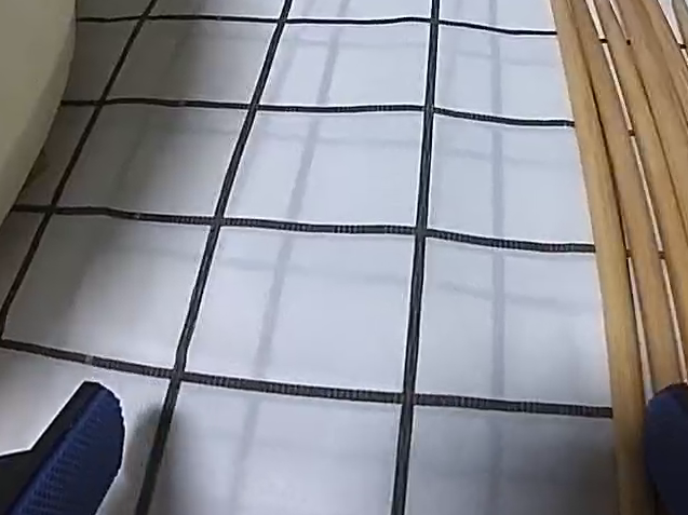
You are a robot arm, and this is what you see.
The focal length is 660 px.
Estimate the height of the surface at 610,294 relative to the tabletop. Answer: ~0 mm
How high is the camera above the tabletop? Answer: ~122 mm
